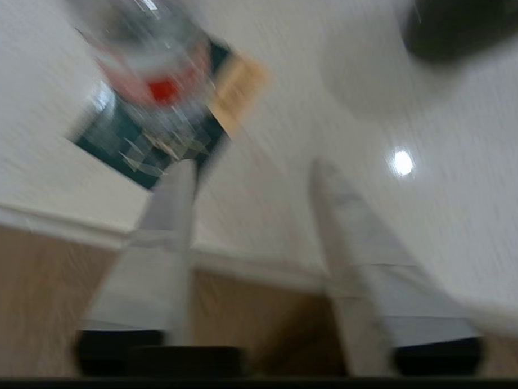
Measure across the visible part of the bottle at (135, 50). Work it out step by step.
True size ≈ 4.8 cm
Edges: (103, 70), (190, 18)
Size in the image = √((190 - 103)² + (70 - 18)²) = 101 px
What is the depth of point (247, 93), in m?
0.276
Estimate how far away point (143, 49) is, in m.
0.159
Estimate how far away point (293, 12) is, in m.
0.293
